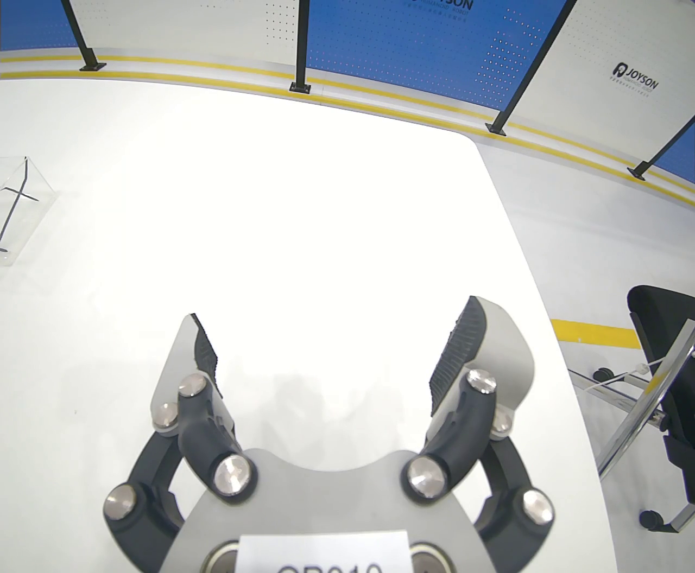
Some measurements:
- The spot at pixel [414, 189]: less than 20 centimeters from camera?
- nope
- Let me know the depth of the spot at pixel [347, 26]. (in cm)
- about 154.6 centimeters
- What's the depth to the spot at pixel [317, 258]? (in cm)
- about 25.6 centimeters
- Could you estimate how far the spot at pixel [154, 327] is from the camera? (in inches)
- about 7.7 inches
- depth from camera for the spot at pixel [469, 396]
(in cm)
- about 7.4 centimeters
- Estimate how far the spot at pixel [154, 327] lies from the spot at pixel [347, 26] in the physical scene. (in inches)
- about 81.8 inches
